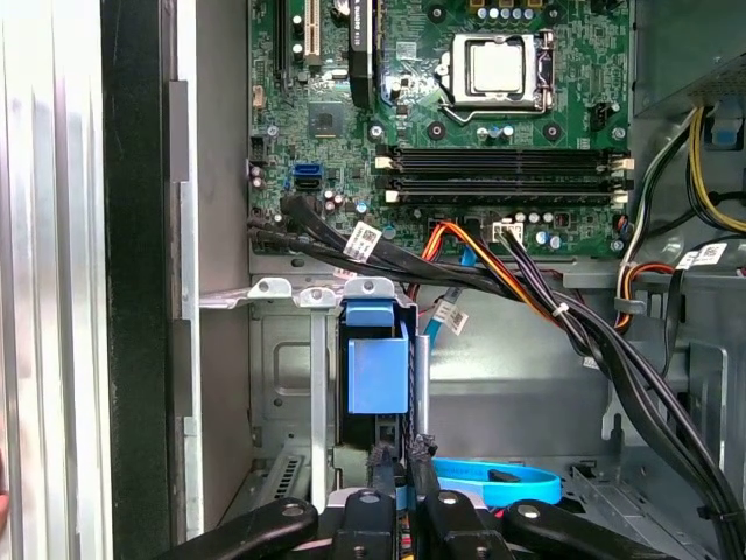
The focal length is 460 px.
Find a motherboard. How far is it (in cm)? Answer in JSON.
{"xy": [410, 113], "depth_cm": 29.6}
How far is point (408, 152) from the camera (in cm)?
28.7
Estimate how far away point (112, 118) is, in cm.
14.0
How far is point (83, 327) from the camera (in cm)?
31.8
